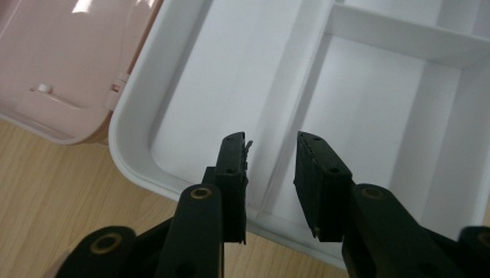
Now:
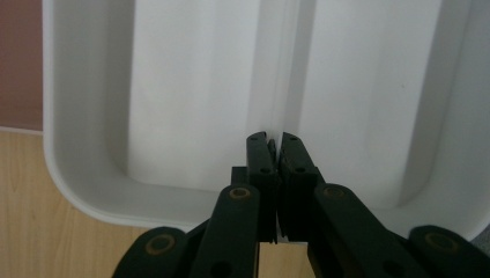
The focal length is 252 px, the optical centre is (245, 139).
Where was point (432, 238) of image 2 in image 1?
on the gripper
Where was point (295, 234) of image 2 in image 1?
on the gripper
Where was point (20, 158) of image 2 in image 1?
[97, 203]
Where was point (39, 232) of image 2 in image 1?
out of view
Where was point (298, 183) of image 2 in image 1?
on the gripper
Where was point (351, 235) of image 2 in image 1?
on the gripper
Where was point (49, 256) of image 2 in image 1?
out of view
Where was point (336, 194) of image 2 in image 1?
on the gripper
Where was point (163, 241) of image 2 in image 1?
on the gripper
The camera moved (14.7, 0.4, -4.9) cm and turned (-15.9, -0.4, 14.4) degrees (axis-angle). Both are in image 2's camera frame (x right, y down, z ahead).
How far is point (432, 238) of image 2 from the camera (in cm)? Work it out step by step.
In image 1: it moves with the camera, so can't triangulate
Depth ≈ 5.9 cm
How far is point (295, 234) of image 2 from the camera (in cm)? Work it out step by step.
In image 1: it moves with the camera, so can't triangulate
Depth ≈ 8.3 cm
